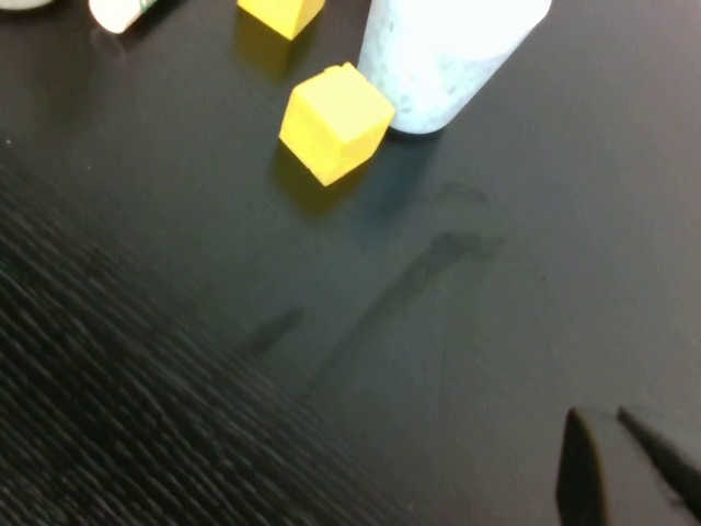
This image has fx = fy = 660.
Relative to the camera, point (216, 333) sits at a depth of 28 cm.
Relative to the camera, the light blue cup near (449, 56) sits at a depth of 30 cm.
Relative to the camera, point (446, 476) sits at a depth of 29 cm.
